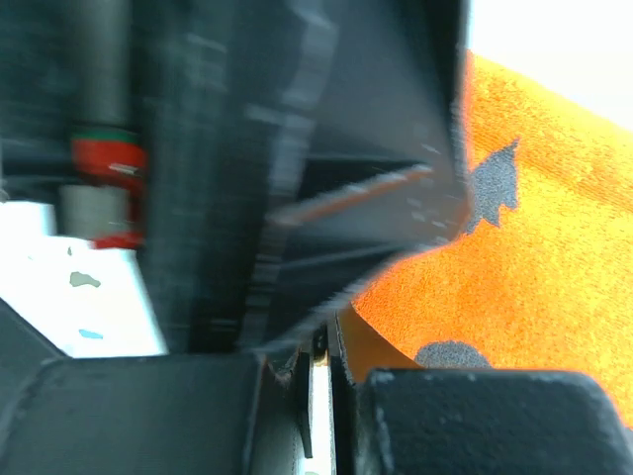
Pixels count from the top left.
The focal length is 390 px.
**Question:** Distance, the spot at (604, 36) to the spot at (538, 142) in meters? A rough figure will do.
**Answer:** About 0.05 m, straight-line.

**Question:** how far away is the spot at (72, 306) from the spot at (472, 348)
(in meters) A rough figure will do.
**Answer:** Somewhere around 0.21 m.

**Question:** How far from the camera would you say the spot at (483, 141) is in meters? A rough figure will do.
**Answer:** Its depth is about 0.16 m.

